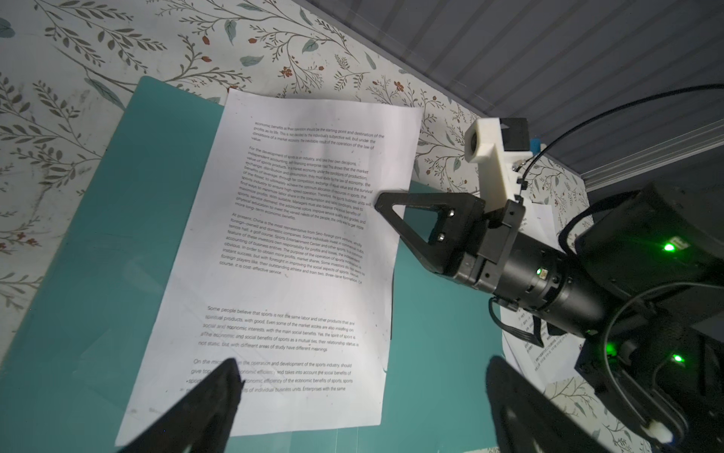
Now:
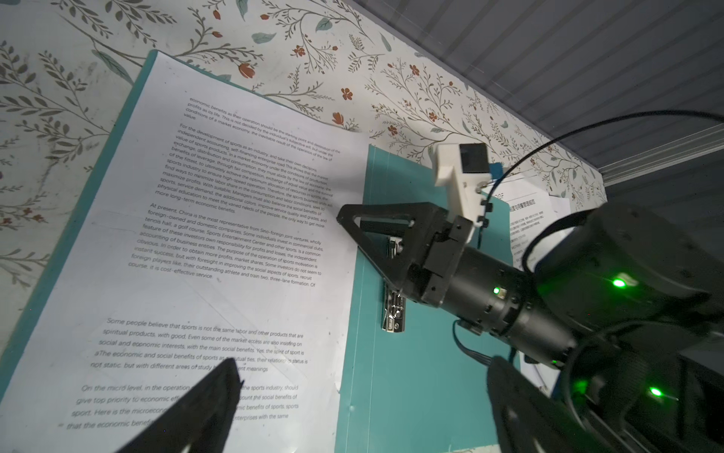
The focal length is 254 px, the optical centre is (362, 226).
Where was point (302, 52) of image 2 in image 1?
[289, 73]
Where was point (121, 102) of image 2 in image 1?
[113, 127]
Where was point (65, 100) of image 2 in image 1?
[58, 128]
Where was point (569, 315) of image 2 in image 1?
moved
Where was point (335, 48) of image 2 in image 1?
[321, 68]
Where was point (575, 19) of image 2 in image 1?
[549, 38]
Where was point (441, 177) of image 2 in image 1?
moved
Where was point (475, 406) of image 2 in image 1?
[462, 411]
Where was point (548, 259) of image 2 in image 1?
moved
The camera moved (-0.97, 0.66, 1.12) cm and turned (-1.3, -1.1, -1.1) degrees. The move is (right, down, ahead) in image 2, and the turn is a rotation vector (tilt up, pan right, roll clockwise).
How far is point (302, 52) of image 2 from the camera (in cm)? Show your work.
Same point in image 1: (289, 73)
Lens distortion: small, but non-square pixels can throw off triangulation
Estimated depth ≈ 30.6 cm
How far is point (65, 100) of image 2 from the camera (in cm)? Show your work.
Same point in image 1: (58, 128)
Lens distortion: small, but non-square pixels can throw off triangulation
Estimated depth ≈ 19.3 cm
